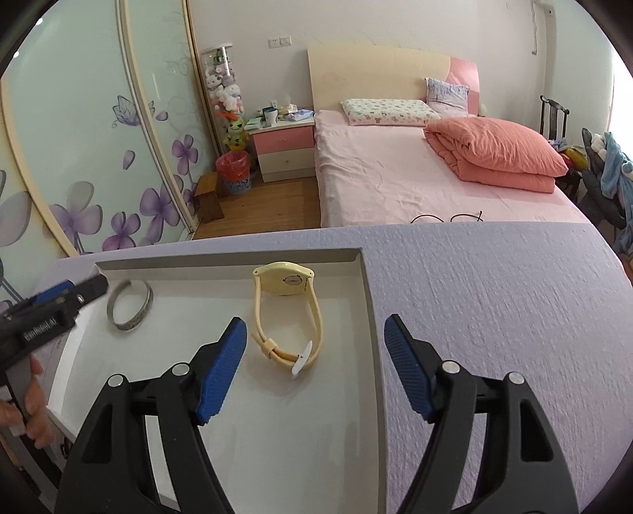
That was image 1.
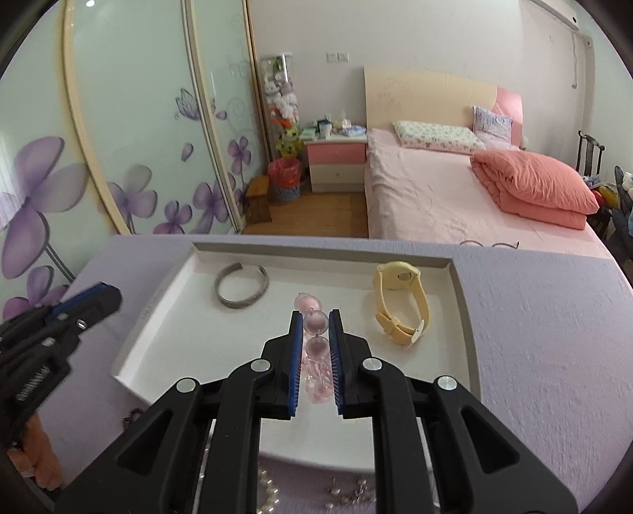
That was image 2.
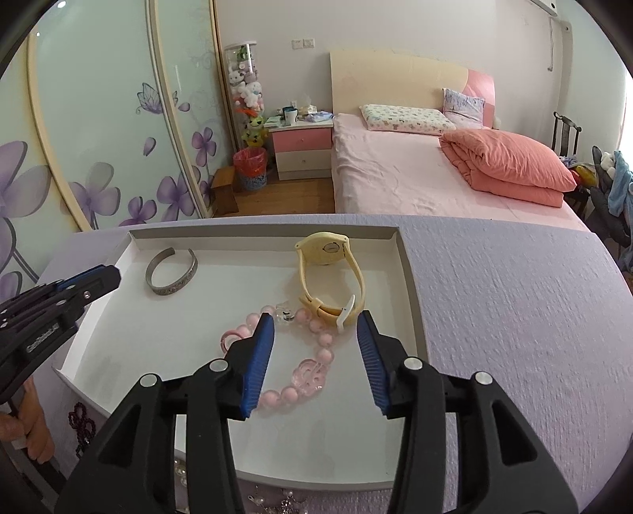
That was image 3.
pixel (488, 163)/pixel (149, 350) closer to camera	pixel (149, 350)
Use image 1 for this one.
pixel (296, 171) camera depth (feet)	6
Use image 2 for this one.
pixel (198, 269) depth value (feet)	1
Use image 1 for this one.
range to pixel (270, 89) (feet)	5
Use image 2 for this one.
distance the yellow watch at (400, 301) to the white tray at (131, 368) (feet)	1
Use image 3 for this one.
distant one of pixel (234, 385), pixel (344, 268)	pixel (344, 268)
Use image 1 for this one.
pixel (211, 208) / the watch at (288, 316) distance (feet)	5
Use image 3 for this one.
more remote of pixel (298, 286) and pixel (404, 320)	pixel (298, 286)
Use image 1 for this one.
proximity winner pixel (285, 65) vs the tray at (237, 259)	tray at (237, 259)
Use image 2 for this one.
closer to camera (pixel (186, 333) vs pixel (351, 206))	pixel (186, 333)
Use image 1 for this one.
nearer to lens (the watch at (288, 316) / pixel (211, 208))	watch at (288, 316)
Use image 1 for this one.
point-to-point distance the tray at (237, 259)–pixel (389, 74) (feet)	7
